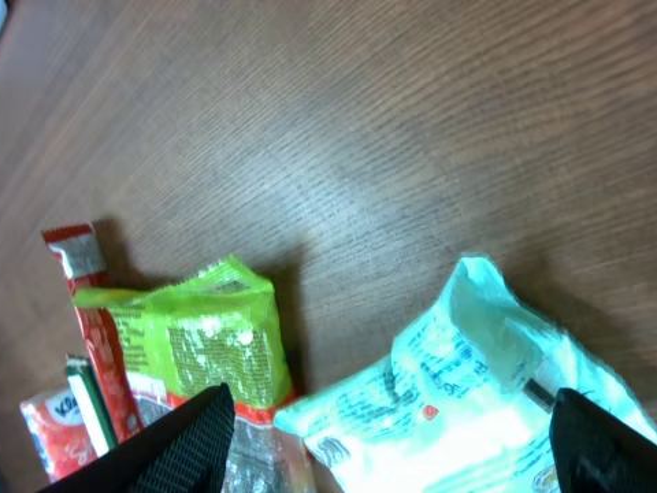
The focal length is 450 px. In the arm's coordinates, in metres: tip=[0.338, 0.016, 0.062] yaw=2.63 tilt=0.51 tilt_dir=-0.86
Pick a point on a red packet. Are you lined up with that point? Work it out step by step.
Red packet: pixel (71, 241)
Going straight down, the gripper lands at: (490, 294)
Gap right in the image ≈ -0.248 m
Gap up in the image ≈ -0.008 m (measured parallel to the ground, though from here the point appears above the landing spot)
Image right, in the arm's axes = (cos(yaw), sin(yaw)) = (cos(2.63), sin(2.63)) = (-0.872, 0.490)
Image up, in the arm's axes = (-sin(yaw), cos(yaw)) = (-0.490, -0.872)
Move = gap right × image right + gap up × image up = -0.248 × (-0.872, 0.490) + (-0.008) × (-0.490, -0.872) = (0.220, -0.115) m
New position = tip + move = (0.338, 0.016) + (0.220, -0.115) = (0.558, -0.099) m
Length of the move = √(0.220² + (-0.115)²) = 0.248 m
Lined up (within 0.02 m)? 0.248 ≥ 0.02, so no
